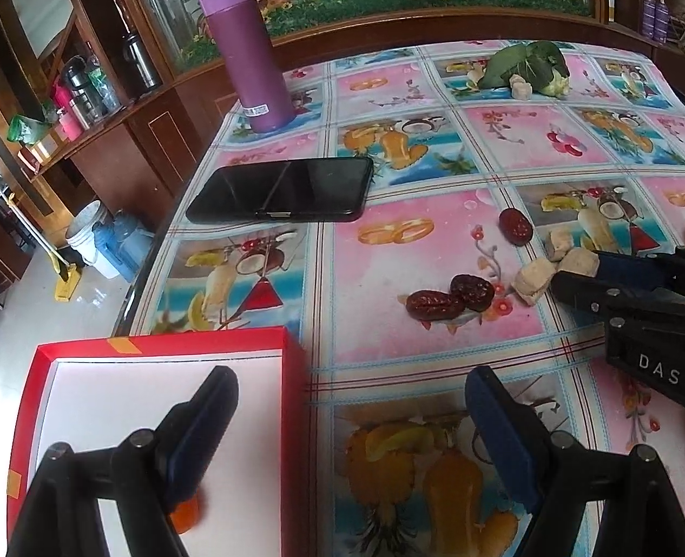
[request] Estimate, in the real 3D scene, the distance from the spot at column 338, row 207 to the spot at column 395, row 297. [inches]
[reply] 3.5 inches.
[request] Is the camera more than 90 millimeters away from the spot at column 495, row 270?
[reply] Yes.
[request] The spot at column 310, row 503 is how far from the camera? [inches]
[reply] 5.4 inches.
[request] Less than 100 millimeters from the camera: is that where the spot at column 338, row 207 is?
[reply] No.
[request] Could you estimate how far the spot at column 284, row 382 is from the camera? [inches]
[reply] 5.3 inches.
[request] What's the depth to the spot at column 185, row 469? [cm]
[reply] 6.8 centimeters.
